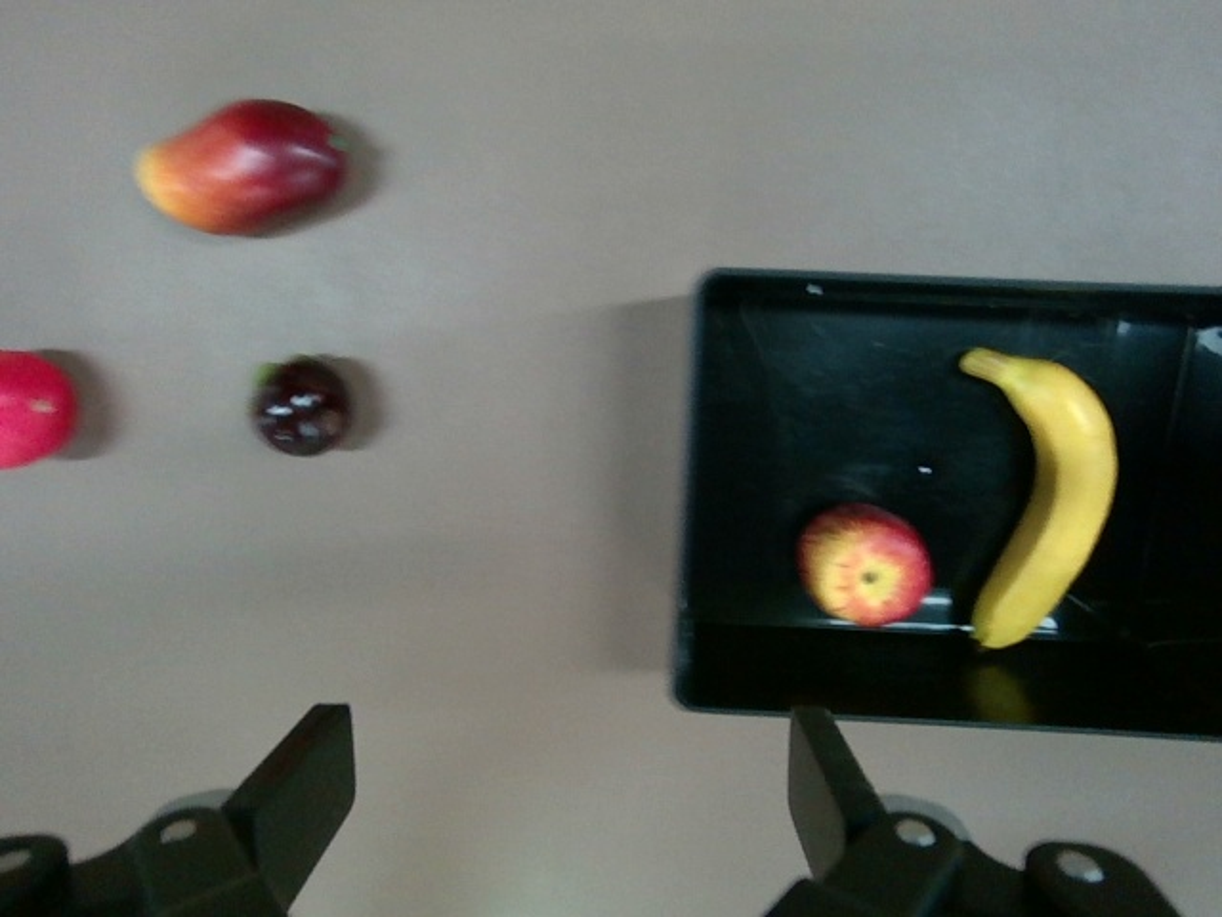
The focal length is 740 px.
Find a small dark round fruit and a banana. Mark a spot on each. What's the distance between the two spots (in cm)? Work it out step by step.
Small dark round fruit: at (302, 405), depth: about 44.1 cm
Banana: at (1062, 411), depth: about 43.1 cm
Gap in the image plane: about 45.0 cm
Depth gap = 44.1 - 43.1 = 1.0 cm
Distance = sqrt(gap in the image plane^2 + depth gap^2) = sqrt(45.0^2 + 1.0^2) = 45.0 cm
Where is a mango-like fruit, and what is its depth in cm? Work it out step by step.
Pixel: (260, 161)
Opposite edges: (161, 211), (330, 126)
Size in the image = sqrt((330 - 161)^2 + (211 - 126)^2) = 189 px
Physical size: about 11.3 cm
Depth = focal length * physical size / size in the image = 740 * 11.3 / 189 = 44.2 cm
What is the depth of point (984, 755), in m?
0.524
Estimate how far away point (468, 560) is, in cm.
51.2
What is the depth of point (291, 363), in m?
0.452
